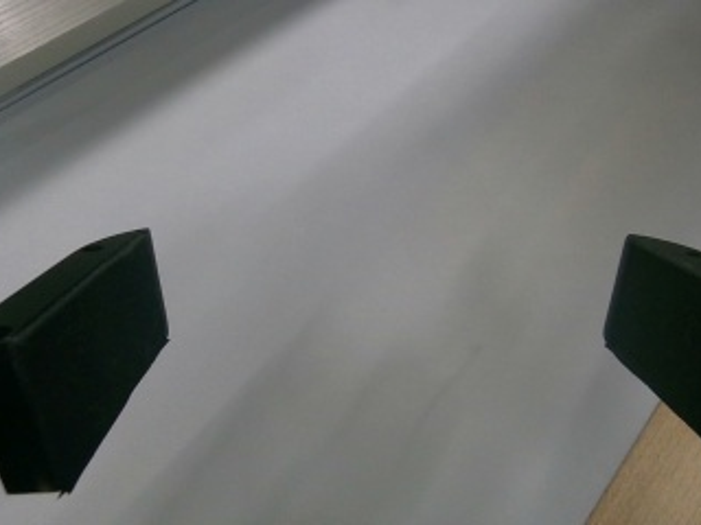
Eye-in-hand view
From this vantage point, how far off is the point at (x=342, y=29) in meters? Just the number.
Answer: 0.211
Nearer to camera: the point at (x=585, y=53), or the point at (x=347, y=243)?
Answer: point at (x=347, y=243)
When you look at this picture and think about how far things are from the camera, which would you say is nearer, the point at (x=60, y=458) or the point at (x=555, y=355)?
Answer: point at (x=60, y=458)
